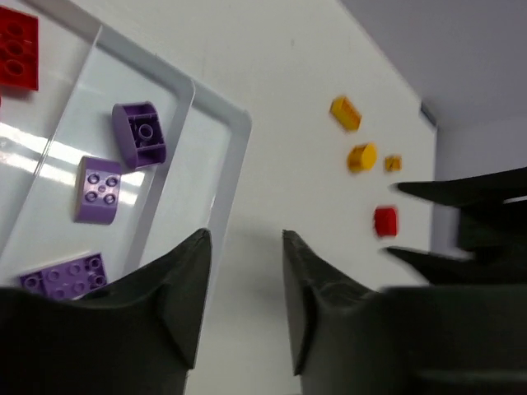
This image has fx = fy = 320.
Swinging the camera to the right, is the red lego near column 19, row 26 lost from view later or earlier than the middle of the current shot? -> earlier
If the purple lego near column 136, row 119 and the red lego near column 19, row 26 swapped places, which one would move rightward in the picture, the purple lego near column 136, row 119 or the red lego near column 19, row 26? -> the red lego
